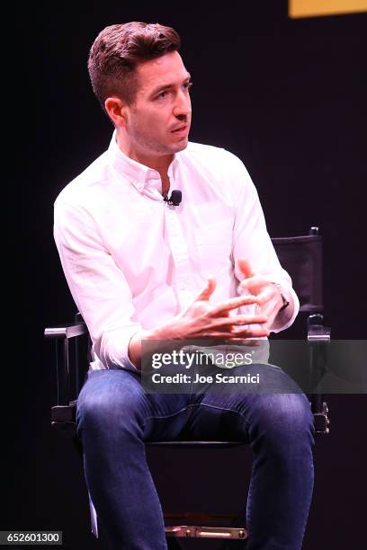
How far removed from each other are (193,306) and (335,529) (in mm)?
2337

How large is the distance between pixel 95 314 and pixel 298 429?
2.63 feet

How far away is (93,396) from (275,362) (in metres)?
1.89

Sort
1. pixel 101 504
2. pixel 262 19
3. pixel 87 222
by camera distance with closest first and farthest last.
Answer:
pixel 101 504 < pixel 87 222 < pixel 262 19

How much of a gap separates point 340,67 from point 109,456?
2.35 metres

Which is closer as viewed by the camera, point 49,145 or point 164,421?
point 164,421

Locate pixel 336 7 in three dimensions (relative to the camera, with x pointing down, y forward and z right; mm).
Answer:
(-897, 6023, 514)

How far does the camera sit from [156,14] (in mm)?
6355

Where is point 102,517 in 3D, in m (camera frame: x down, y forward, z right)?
(0.56, 4.19, -0.19)

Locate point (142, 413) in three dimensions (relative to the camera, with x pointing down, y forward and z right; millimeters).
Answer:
(342, 4422, -101)

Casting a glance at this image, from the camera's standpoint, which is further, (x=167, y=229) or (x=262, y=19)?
(x=262, y=19)

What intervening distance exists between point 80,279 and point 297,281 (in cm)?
112

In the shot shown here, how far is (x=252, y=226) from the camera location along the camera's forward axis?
16.6 ft

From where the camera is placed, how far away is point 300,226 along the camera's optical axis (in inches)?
248

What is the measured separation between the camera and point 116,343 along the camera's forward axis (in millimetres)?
4621

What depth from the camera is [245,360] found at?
15.7 feet

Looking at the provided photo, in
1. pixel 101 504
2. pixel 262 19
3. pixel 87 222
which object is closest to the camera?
pixel 101 504

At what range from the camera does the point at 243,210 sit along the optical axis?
5.12m

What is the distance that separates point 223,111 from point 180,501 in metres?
1.46

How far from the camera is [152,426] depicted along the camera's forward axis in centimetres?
456

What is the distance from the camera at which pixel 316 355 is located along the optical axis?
4.80m

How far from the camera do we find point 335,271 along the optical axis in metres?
6.27

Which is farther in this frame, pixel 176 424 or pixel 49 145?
pixel 49 145
